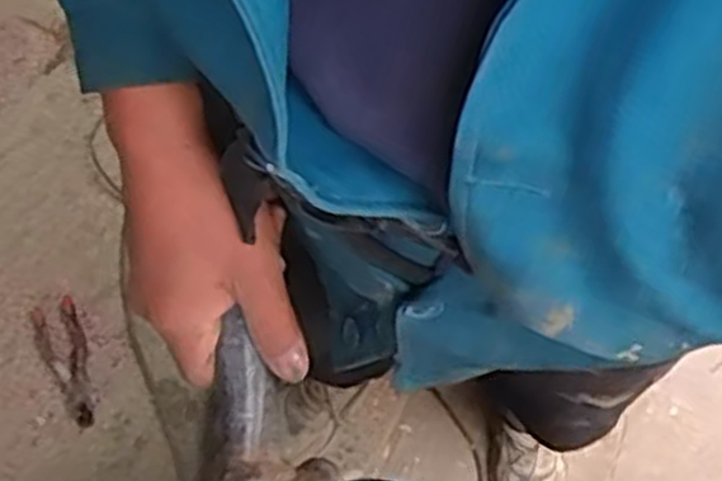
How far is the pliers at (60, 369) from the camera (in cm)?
139.2
